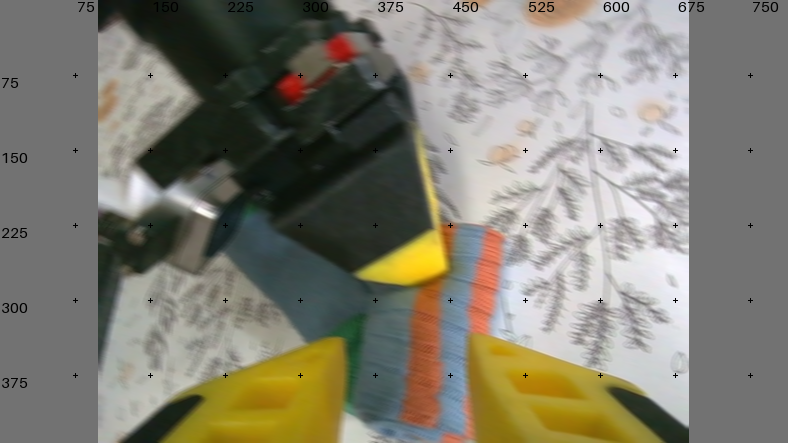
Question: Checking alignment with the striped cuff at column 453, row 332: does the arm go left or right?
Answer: right

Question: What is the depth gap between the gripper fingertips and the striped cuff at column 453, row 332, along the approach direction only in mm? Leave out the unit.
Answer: 29

